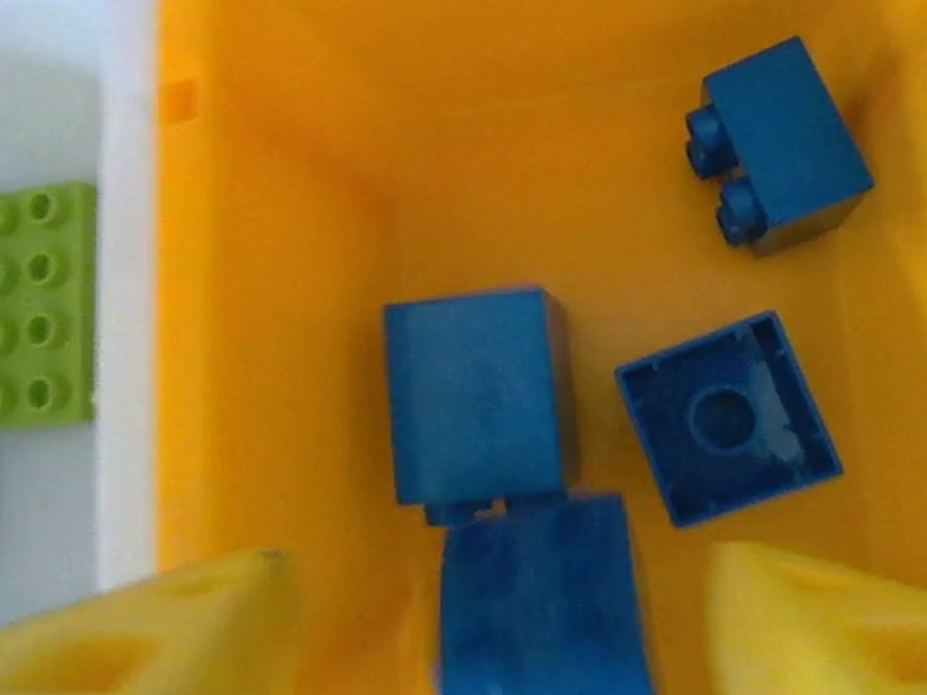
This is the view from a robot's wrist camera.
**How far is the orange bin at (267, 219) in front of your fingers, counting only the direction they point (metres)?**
Approximately 0.049 metres.

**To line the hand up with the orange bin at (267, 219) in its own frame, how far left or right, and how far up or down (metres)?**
Left: 0.038 metres, then up: 0.029 metres.

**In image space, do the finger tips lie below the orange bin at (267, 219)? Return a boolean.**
True.

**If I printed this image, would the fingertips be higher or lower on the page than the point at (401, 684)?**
Higher.

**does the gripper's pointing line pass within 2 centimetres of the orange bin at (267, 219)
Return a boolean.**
False

